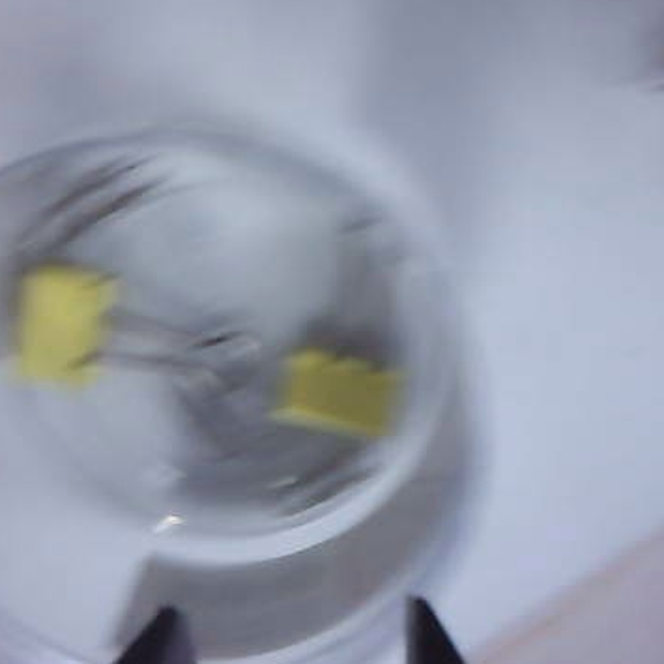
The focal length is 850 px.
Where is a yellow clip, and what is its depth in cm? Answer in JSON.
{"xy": [60, 328], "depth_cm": 18.2}
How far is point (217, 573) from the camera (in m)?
0.205
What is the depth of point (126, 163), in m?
0.184
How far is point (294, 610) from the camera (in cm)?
20.9
